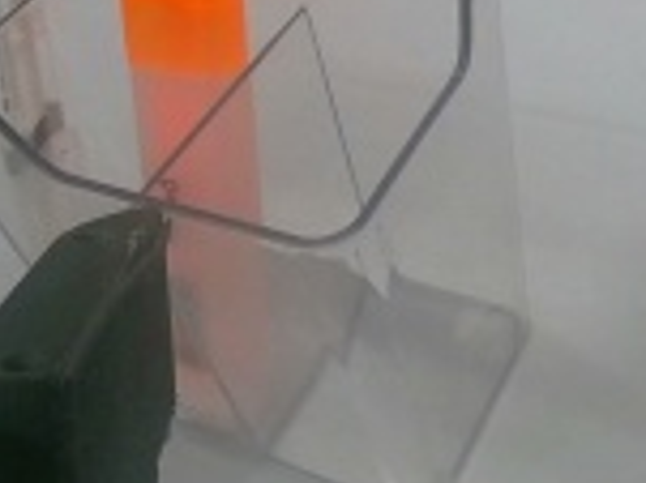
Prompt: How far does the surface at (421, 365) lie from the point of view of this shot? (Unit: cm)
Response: 16.2 centimeters

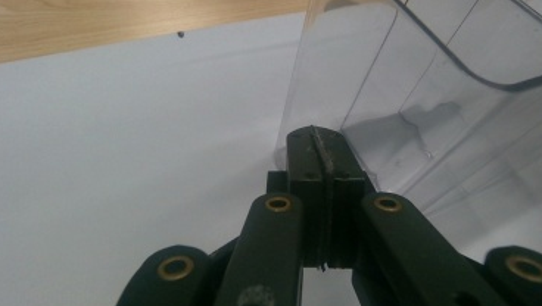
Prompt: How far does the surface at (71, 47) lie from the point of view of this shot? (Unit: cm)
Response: 21.6 centimeters

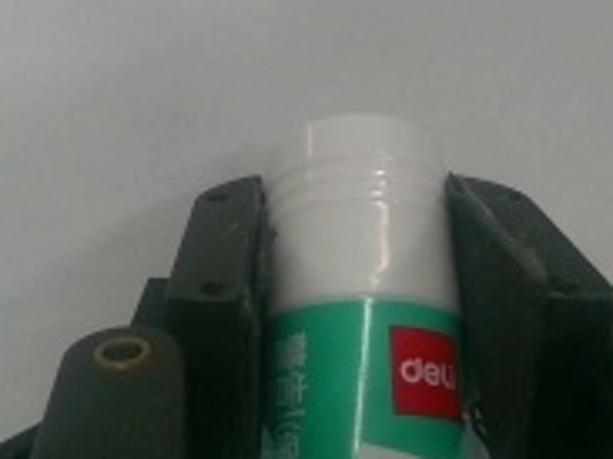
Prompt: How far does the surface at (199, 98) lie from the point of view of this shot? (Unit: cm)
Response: 12.6 centimeters

